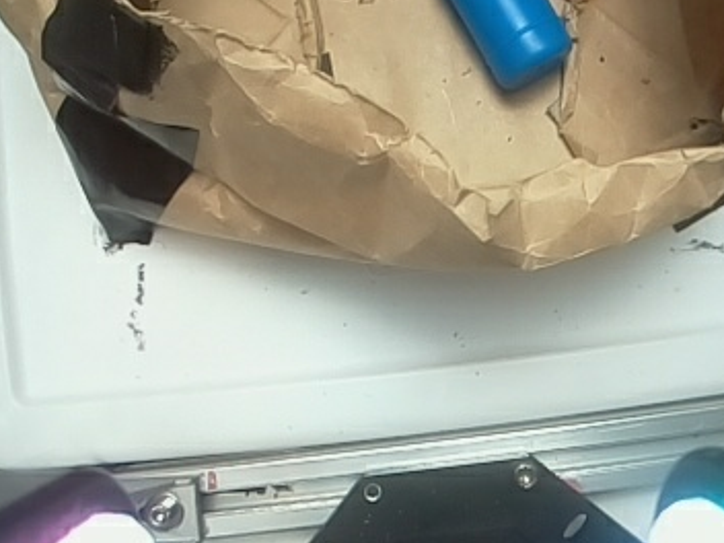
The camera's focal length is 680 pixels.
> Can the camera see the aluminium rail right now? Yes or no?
Yes
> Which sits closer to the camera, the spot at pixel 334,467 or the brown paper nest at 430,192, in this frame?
The brown paper nest at 430,192
